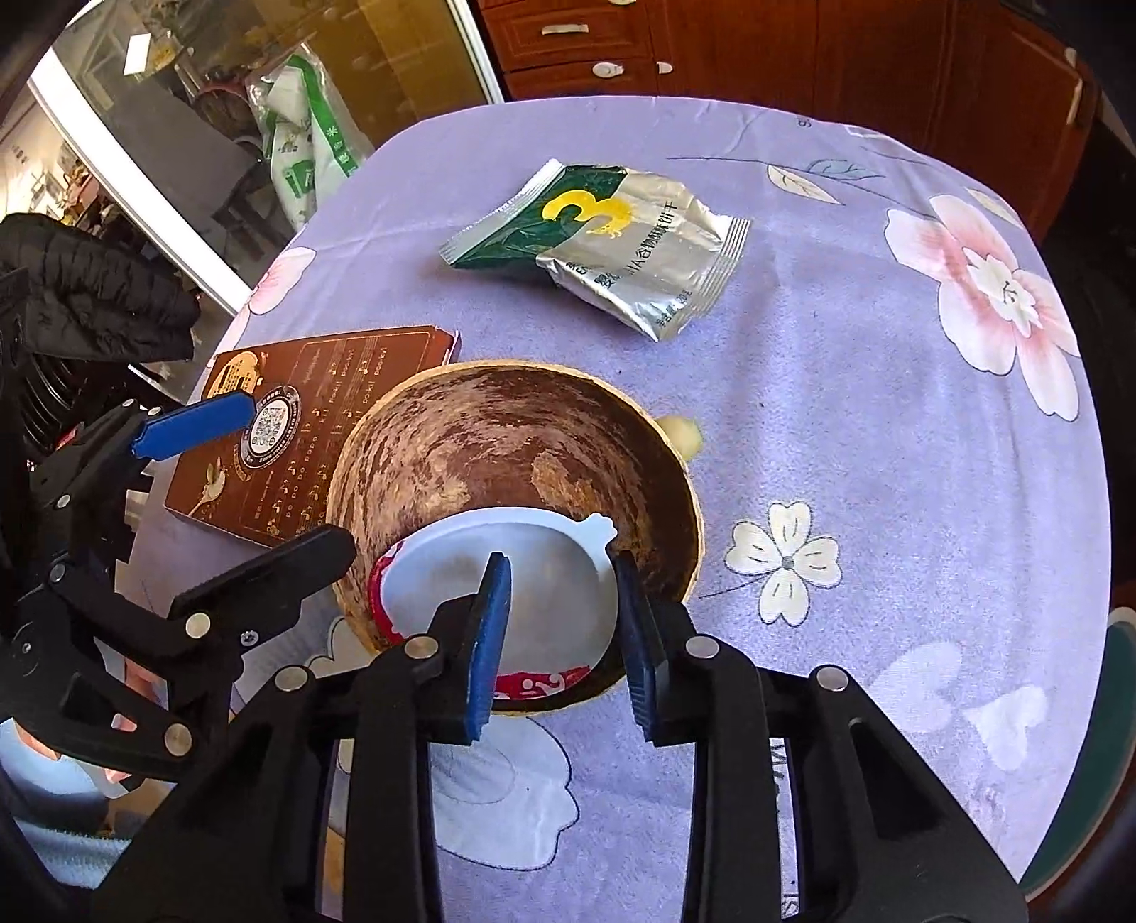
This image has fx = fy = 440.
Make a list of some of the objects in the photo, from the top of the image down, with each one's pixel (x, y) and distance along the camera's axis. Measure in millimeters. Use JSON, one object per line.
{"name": "green silver snack packet", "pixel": [637, 247], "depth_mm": 181}
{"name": "brown coconut shell bowl", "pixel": [456, 438], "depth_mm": 130}
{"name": "brown cardboard box", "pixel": [266, 483], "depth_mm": 152}

